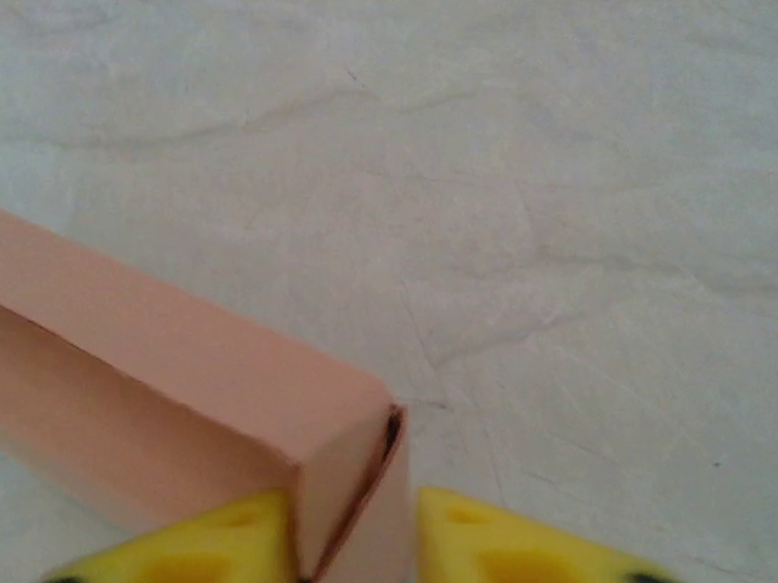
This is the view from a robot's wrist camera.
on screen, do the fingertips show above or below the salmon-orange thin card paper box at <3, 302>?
below
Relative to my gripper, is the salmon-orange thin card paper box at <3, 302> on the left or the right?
left
